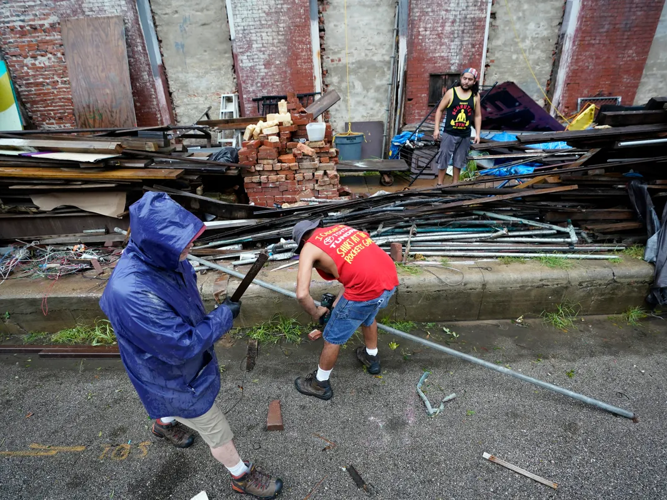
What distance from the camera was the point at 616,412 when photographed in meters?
2.70

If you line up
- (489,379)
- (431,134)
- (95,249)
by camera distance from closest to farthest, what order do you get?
(489,379)
(95,249)
(431,134)

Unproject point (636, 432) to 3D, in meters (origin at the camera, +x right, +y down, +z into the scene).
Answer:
(2.39, 1.44, 2.60)

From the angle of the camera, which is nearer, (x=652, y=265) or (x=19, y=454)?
(x=19, y=454)

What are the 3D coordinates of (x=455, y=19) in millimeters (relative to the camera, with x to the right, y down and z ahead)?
(3106, -5875, 8374)

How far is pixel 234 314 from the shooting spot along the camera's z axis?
2.32 metres

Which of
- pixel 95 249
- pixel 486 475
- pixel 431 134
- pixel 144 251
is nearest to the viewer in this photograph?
pixel 144 251

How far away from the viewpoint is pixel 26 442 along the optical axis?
8.95 ft

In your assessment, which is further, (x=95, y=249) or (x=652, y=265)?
(x=95, y=249)

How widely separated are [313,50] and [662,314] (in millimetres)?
8801

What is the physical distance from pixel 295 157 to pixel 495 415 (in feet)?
14.7

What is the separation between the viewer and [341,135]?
28.6 ft

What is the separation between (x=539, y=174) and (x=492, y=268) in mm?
2312

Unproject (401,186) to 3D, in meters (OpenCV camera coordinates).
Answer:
(1.60, -1.50, 7.73)

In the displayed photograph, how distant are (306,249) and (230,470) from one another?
5.29 feet

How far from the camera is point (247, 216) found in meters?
4.88

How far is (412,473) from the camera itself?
2383 mm

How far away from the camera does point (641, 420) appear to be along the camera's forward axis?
269cm

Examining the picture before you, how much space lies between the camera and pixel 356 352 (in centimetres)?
349

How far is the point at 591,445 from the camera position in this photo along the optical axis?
2512 millimetres

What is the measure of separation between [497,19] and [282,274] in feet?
30.4

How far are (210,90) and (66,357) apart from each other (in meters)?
7.90
